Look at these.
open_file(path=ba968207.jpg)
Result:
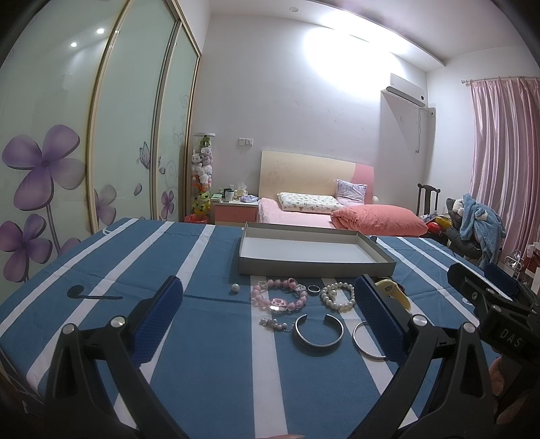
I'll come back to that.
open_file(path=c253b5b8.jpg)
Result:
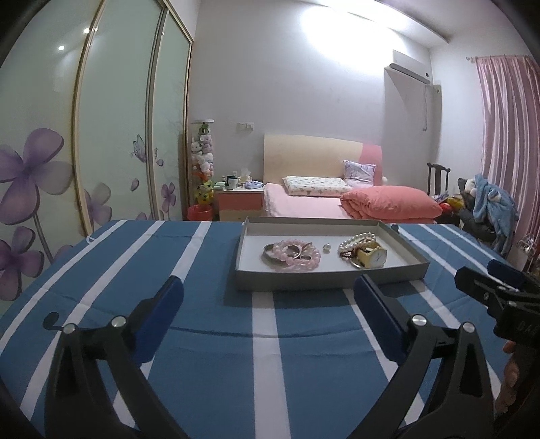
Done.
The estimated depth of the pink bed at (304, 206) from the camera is 5.4 ft.
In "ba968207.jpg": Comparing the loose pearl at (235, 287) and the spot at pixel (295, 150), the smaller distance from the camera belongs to the loose pearl at (235, 287).
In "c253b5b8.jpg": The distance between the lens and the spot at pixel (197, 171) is 6.8 ft.
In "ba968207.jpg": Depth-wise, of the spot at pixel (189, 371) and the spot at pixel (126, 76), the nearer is the spot at pixel (189, 371).
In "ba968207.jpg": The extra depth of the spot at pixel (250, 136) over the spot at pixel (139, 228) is 5.8 ft.
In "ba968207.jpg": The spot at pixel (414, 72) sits 7.0 ft from the camera.
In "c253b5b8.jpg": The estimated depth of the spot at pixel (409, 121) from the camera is 7.2 ft.
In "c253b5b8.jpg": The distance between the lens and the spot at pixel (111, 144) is 2.8 ft.
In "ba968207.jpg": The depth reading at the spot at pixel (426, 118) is 7.8 ft.
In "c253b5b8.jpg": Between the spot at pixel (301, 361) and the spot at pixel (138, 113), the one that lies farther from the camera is the spot at pixel (138, 113).
